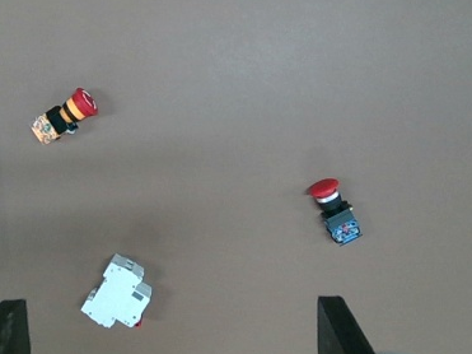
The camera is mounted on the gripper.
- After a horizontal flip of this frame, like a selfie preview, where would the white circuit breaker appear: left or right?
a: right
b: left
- a
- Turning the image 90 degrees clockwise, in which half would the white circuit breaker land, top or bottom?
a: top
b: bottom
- a
